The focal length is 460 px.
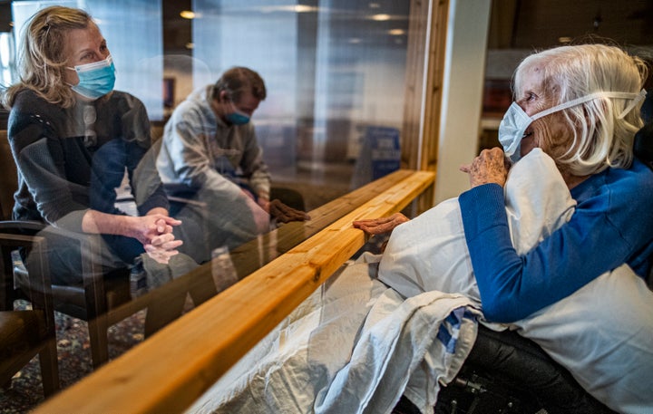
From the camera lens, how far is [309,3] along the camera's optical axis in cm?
472

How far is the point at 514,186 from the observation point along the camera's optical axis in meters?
0.98

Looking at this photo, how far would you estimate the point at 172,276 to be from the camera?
1022mm

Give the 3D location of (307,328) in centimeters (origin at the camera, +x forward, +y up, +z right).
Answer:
(103, -27, -4)

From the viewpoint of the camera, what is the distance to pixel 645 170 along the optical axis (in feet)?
3.04

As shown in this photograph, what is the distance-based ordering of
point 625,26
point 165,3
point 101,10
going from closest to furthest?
point 101,10
point 625,26
point 165,3

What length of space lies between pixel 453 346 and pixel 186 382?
21.1 inches

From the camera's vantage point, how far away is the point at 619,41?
1263 mm

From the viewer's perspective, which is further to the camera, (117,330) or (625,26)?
(625,26)

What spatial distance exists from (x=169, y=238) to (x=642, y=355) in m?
1.10

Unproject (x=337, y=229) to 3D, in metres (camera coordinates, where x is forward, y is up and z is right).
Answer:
(1.22, -0.06, 0.03)

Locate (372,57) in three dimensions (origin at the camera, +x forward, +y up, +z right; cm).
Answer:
(442, 144, 44)

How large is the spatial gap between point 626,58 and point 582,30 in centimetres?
55

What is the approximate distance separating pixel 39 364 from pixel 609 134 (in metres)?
1.31

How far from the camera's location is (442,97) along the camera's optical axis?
2600 mm

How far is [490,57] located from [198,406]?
1947mm

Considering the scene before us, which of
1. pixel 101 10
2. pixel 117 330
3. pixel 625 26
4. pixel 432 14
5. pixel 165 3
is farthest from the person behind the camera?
pixel 165 3

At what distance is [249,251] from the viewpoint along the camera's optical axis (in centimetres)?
110

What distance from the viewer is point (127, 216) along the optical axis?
130 centimetres

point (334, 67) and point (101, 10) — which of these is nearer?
point (101, 10)

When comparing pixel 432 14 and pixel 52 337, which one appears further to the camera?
pixel 432 14

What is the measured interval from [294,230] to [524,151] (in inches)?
24.7

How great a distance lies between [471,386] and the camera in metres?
0.92
